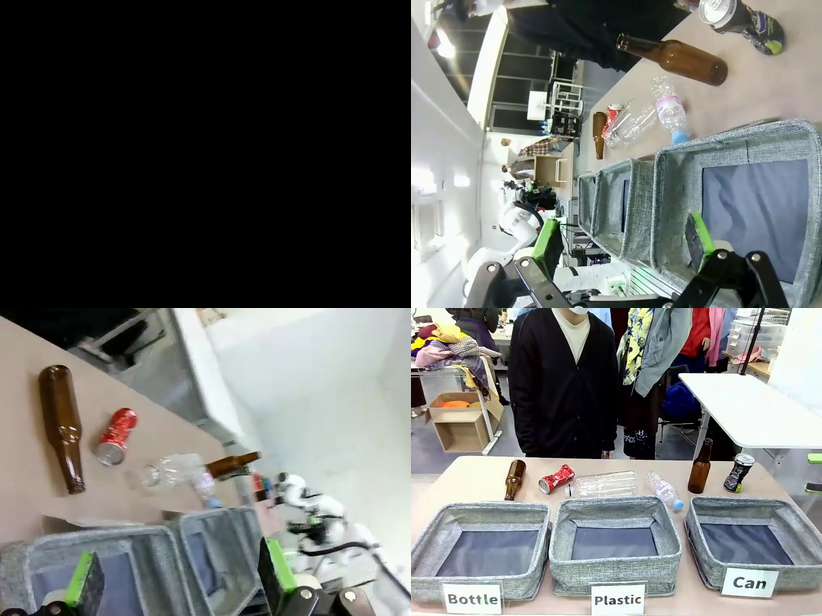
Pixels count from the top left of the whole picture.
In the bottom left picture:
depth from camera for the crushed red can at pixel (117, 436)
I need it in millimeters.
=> 494 mm
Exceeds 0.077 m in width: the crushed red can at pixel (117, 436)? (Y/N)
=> N
